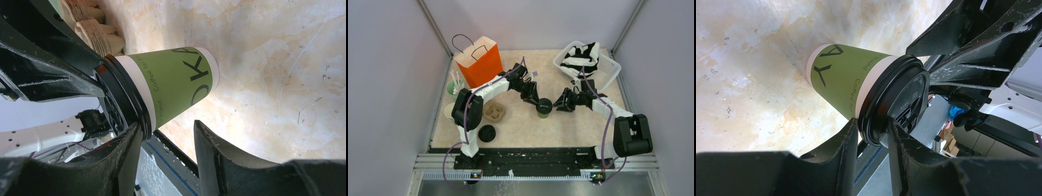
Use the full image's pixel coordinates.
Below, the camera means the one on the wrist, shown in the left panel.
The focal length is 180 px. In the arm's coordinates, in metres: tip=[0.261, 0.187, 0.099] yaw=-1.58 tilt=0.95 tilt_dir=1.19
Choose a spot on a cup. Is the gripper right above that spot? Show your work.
Cup: pixel (175, 81)
Spot straight below the gripper: (234, 91)
Error right in the image ≈ -0.019 m
Error up in the image ≈ 0.024 m
Image right, in the arm's axes = (cos(yaw), sin(yaw)) = (cos(-1.58), sin(-1.58)) = (-0.009, -1.000)
Image up, in the arm's axes = (-sin(yaw), cos(yaw)) = (1.000, -0.009)
Move = error right * image right + error up * image up = -0.019 * (-0.009, -1.000) + 0.024 * (1.000, -0.009) = (0.024, 0.019) m
Goal = tip + move = (0.261, 0.187) + (0.024, 0.019) = (0.285, 0.206) m
Distance to move = sqrt(0.024^2 + 0.019^2) = 0.031 m
Lined up (within 0.02 m)? 0.031 >= 0.02, so no
